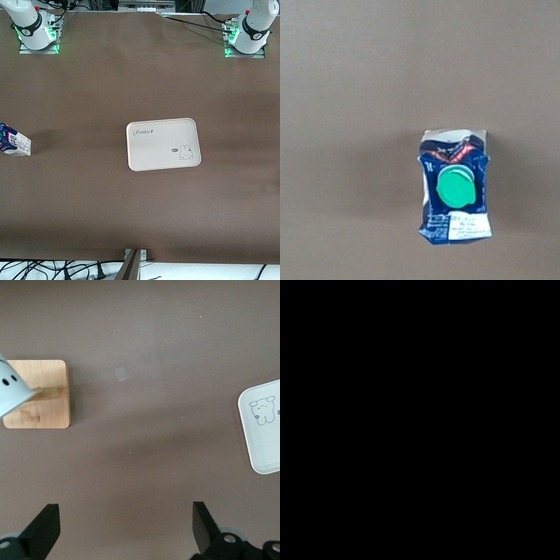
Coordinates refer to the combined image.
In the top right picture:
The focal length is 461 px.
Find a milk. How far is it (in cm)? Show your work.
Pixel: (456, 188)
Edge pixels: (424, 186), (485, 186)
Apparent size = 485 − 424 = 61 px
Physical size ≈ 5.4 cm
Depth = focal length × physical size / apparent size = 461 × 5.4 / 61 = 40.8 cm
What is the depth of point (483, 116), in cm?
56.0
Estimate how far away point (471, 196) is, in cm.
39.4
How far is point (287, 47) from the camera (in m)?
0.554
